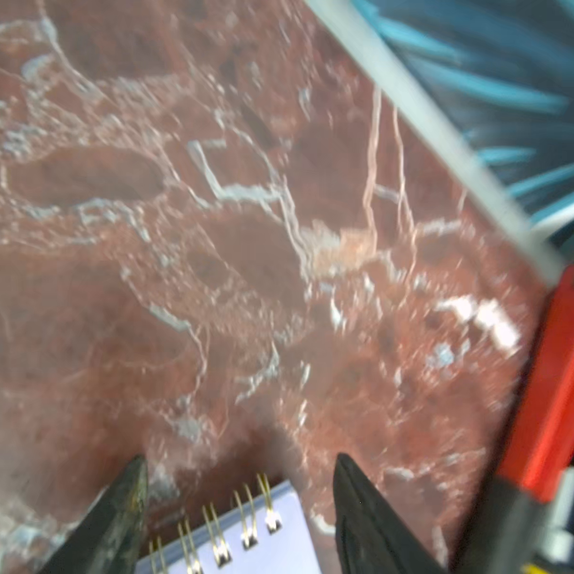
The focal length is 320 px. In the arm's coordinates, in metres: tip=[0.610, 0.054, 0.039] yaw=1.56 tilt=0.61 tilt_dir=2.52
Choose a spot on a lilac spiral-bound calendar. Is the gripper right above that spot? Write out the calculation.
Lilac spiral-bound calendar: at (258, 539)
Where the gripper would land: (225, 448)
Error right in the image ≈ 0.005 m
Error up in the image ≈ -0.021 m
Image right, in the arm's axes = (cos(yaw), sin(yaw)) = (cos(1.56), sin(1.56)) = (0.011, 1.000)
Image up, in the arm's axes = (-sin(yaw), cos(yaw)) = (-1.000, 0.011)
Move = error right × image right + error up × image up = 0.005 × (0.011, 1.000) + (-0.021) × (-1.000, 0.011) = (0.021, 0.005) m
Goal = tip + move = (0.610, 0.054) + (0.021, 0.005) = (0.631, 0.059) m
Distance to move = √(0.021² + 0.005²) = 0.022 m
Lined up (within 0.02 m)? 0.022 ≥ 0.02, so no
